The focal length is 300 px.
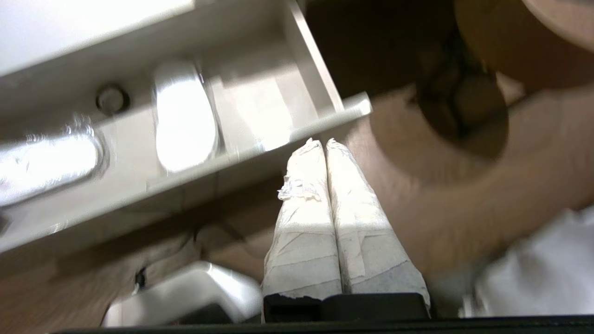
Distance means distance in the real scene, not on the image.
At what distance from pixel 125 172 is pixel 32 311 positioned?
0.707 meters

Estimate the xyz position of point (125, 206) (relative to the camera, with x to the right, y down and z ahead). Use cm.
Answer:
(-28.7, 6.4, 49.2)

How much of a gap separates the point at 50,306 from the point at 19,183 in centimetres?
57.1

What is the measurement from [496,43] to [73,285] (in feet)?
4.548

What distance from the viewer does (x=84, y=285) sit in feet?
3.192

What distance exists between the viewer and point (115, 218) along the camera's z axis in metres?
0.544

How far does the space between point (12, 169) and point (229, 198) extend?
0.555 meters

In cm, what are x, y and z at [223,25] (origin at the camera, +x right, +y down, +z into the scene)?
(-14.6, -27.6, 57.5)

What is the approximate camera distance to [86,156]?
2.074 feet

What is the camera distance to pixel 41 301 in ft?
3.115

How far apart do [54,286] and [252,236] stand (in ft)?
2.167

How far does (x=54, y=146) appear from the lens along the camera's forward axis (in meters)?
0.632

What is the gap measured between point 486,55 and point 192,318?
0.945 metres

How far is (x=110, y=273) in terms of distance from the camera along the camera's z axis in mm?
984

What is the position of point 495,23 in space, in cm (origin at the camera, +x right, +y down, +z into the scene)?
(41.1, -30.3, 62.0)

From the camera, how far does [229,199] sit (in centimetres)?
102.7

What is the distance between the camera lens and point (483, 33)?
26.08 inches

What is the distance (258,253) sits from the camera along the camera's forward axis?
1005mm
